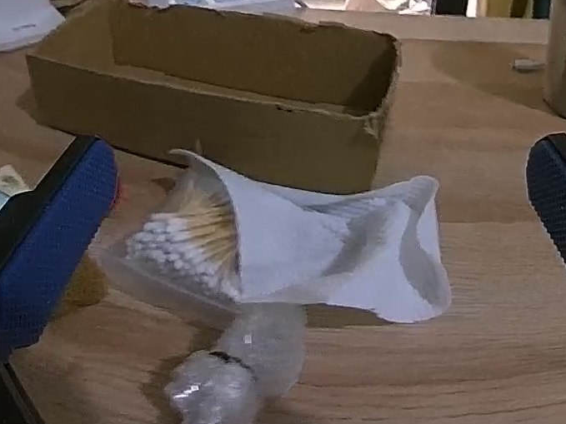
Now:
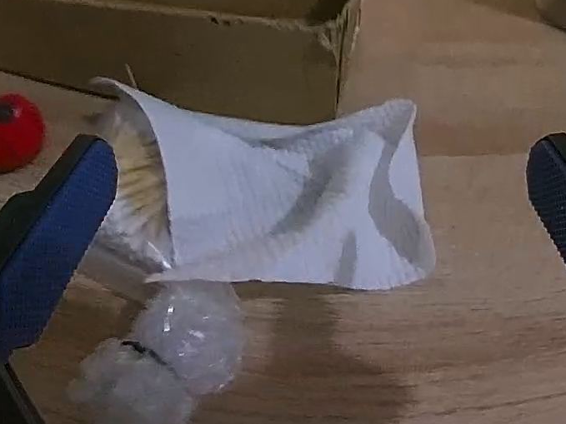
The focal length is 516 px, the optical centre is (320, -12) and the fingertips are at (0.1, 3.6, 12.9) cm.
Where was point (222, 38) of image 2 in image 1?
[283, 123]
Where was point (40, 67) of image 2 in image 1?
[113, 134]
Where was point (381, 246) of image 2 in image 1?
[407, 290]
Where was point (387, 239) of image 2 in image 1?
[411, 285]
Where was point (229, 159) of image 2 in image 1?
[287, 220]
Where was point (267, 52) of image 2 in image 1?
[319, 136]
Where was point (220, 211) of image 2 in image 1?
[280, 260]
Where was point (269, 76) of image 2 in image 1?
[320, 154]
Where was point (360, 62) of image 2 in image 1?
[391, 143]
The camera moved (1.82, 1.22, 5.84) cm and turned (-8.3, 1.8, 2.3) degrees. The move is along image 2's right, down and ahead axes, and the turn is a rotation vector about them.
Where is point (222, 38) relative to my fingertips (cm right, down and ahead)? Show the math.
Match in image 1: (283, 123)
Lens distortion: small
With the camera's turn undone = (283, 123) rotated by (8.3, -1.8, -2.3) degrees = (272, 47)
Disparity in x = 272 - 222 = 50 px
Pixels from centre = 272 - 320 = -48 px
Depth = (focal length * move right - pixels from centre * move ahead) / disparity = (516 * 1.82 - (-48) * 5.84) / 50 = (939.12 - (-280.32)) / 50 = 1219.44 / 50 = 24.4 cm
Right of the camera = (x - centre x) * depth / focal length = (222 - 320) * 24.4 / 516 = -4.6 cm
Down from the camera = (y - centre y) * depth / focal length = (38 - (-12)) * 24.4 / 516 = 2.4 cm
From the fingertips = (right, down, depth) - fingertips = (-4.6, 2.4, 24.4) - (0.1, 3.6, 12.9) = (-4.7, -1.2, 11.5) cm
Between the fingers? no
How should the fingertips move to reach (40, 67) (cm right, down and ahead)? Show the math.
Match in image 1: (113, 134)
Lens distortion: too large to triangulate
Estimated depth: about 28.4 cm
Right of the camera: about -17.4 cm
Down from the camera: about 4.9 cm
From the fingertips = (right, down, depth) - fingertips = (-17.4, 4.9, 28.4) - (0.1, 3.6, 12.9) = (-17.5, 1.3, 15.5) cm
Between the fingers? no
